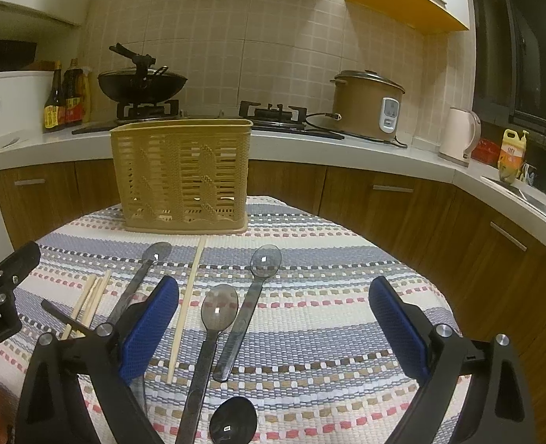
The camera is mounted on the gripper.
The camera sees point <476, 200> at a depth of 511 millimetres.
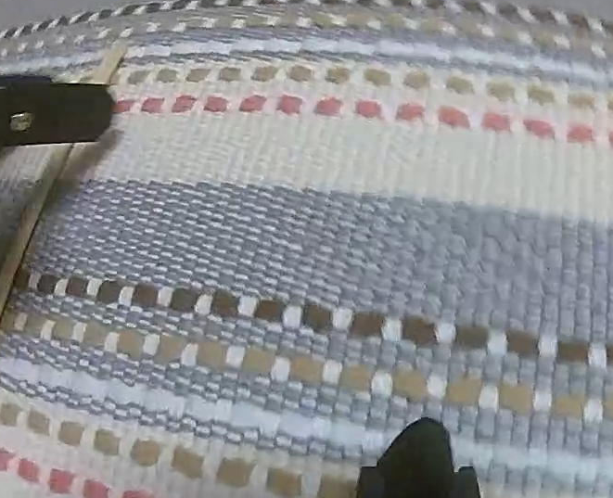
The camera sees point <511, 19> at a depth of 177 millimetres.
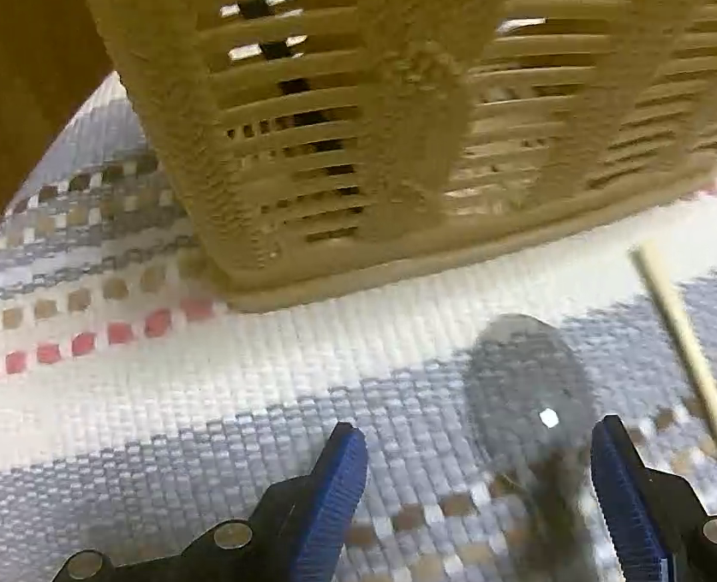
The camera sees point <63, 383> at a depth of 134 millimetres.
